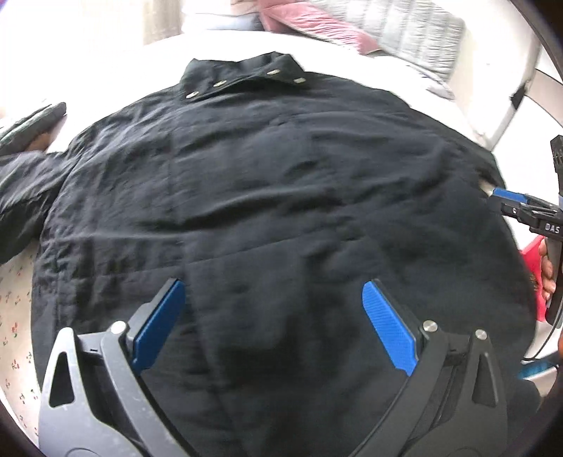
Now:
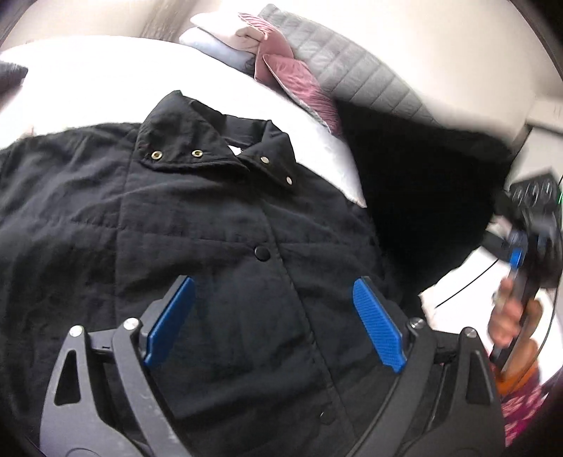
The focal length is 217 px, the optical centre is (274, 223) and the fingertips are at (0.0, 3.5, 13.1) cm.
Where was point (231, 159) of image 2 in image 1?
[244, 78]
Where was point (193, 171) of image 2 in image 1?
[219, 93]
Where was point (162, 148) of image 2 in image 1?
[195, 89]
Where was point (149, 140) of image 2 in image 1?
[185, 89]
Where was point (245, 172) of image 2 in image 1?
[260, 84]
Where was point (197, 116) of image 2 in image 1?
[213, 65]
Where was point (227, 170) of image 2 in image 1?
[244, 85]
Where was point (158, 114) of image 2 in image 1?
[186, 74]
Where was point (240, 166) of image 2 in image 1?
[253, 80]
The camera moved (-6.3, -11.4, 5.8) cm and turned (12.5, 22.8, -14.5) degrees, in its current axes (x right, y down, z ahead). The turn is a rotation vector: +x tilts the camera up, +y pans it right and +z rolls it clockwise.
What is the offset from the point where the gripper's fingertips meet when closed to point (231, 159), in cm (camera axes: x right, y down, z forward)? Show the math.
In image 1: (244, 78)
Lens distortion: too large to triangulate
Depth ~ 25.1 cm
Right of the camera ~ -5.2 cm
Down from the camera ~ -7.8 cm
From the fingertips = (right, down, depth) - fingertips = (-5.2, -7.8, 25.1) - (0.0, 3.5, 13.1) = (-5.2, -11.3, 12.0) cm
Is that point where the fingertips would close? no
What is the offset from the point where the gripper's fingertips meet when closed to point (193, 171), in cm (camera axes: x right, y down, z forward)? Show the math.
In image 1: (219, 93)
Lens distortion: too large to triangulate
Depth ~ 22.7 cm
Right of the camera ~ -9.2 cm
Down from the camera ~ -5.9 cm
From the fingertips = (right, down, depth) - fingertips = (-9.2, -5.9, 22.7) - (0.0, 3.5, 13.1) = (-9.2, -9.4, 9.6) cm
Is that point where the fingertips would close? no
